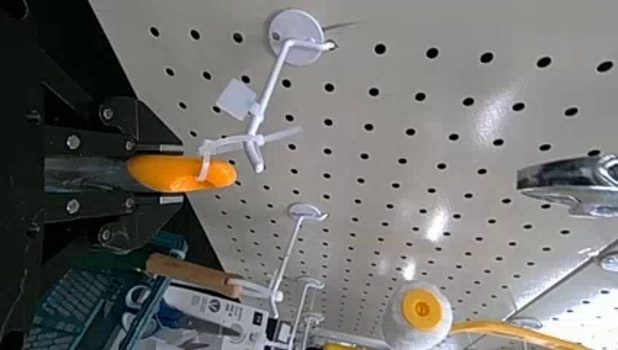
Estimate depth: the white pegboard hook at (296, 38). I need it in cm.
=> 18.5
